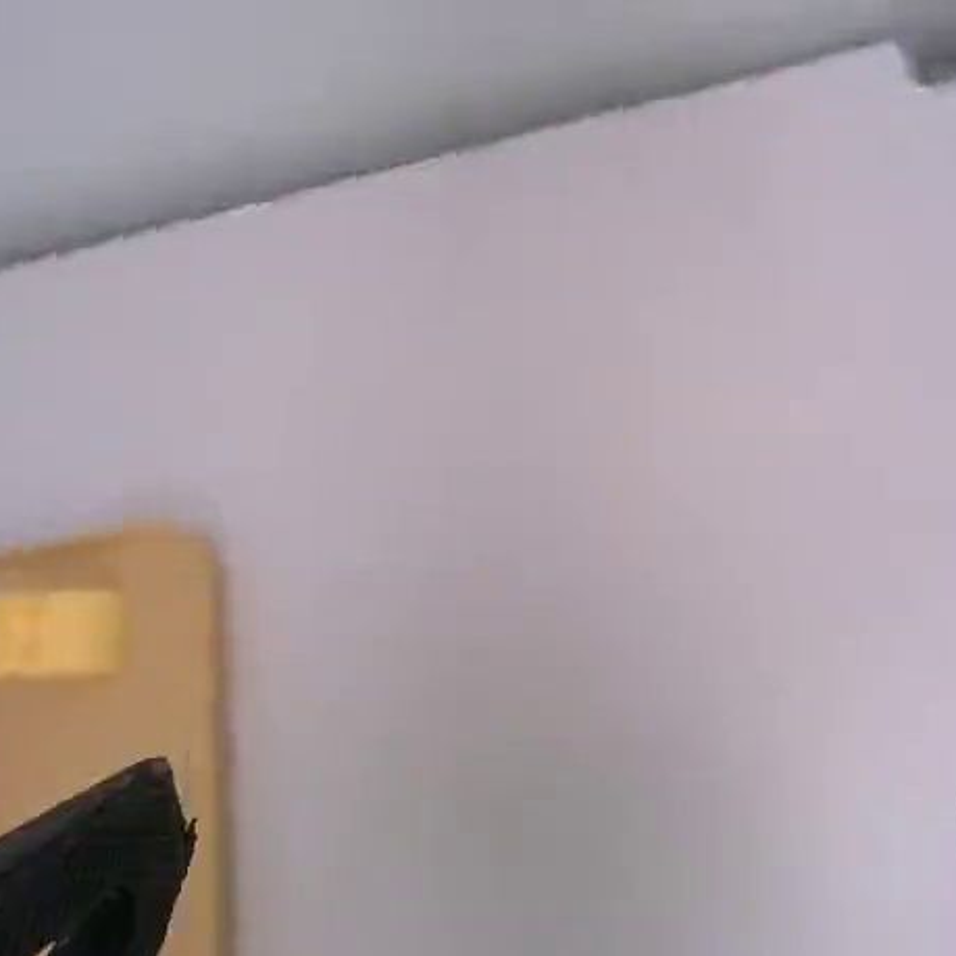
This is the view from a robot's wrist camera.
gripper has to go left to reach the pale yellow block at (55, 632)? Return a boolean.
true

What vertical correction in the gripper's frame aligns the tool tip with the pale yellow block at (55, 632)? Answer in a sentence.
The up/down move of the end effector in its own frame that lines it up with the pale yellow block at (55, 632) is 11.1 cm down.

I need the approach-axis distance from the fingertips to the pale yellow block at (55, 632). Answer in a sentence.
The gripper's remaining advance to be level with the pale yellow block at (55, 632) is 19.3 cm.

